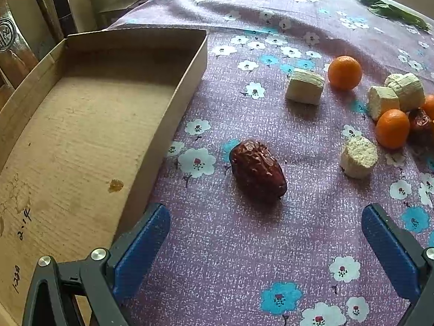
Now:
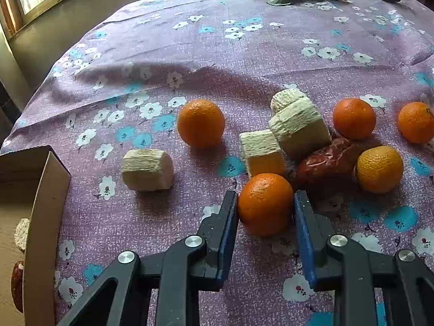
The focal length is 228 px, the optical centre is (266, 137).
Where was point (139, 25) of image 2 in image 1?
out of view
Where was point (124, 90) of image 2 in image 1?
[260, 30]
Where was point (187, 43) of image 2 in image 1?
[311, 16]
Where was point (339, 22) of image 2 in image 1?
[422, 46]
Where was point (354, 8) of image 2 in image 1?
[432, 39]
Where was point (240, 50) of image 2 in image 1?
[356, 38]
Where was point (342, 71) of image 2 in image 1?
[424, 80]
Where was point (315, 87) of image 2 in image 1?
hidden
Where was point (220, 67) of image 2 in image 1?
[351, 43]
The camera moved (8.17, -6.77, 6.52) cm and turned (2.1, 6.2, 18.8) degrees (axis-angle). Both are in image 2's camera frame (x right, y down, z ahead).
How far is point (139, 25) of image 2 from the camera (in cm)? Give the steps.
Same point in image 1: out of view, so can't triangulate
Depth by eye ≈ 36.5 cm
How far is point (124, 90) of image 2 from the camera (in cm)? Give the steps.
Same point in image 1: (260, 30)
Lens distortion: too large to triangulate
Depth by eye ≈ 22.4 cm
